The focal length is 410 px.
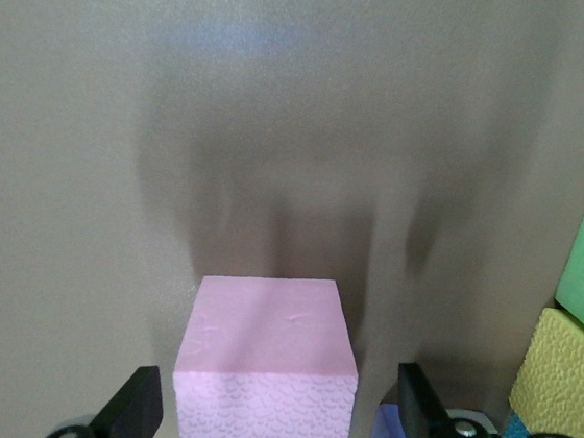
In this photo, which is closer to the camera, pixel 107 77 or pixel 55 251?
pixel 107 77

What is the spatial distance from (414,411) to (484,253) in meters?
0.087

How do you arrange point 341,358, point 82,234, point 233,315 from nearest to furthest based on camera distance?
point 341,358, point 233,315, point 82,234

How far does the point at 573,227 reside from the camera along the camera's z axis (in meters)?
0.177

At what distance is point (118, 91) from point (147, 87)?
0.011 metres

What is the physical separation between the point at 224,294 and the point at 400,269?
0.079 m

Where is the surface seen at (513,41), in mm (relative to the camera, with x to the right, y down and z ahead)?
(85, -68, 151)

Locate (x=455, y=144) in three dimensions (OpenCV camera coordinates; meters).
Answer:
(0.068, -0.031, 0.164)

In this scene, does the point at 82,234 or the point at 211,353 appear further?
the point at 82,234

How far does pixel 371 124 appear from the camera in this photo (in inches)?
6.35

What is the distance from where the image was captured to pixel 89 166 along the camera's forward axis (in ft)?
0.545

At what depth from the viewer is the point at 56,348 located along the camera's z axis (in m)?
0.195

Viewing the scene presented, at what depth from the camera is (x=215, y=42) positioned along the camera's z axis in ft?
0.496

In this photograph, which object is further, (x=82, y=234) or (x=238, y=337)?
(x=82, y=234)

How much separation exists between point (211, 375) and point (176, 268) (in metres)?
0.068

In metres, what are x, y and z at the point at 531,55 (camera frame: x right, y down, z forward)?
(0.093, -0.063, 0.153)

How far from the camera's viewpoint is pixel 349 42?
0.151 metres

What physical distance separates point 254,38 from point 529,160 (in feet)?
0.403

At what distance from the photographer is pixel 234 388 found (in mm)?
127

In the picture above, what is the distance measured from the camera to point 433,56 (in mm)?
153

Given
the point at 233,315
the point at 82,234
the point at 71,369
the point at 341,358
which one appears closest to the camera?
the point at 341,358

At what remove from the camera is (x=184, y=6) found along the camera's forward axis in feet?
0.483

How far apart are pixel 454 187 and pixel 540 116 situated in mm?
44
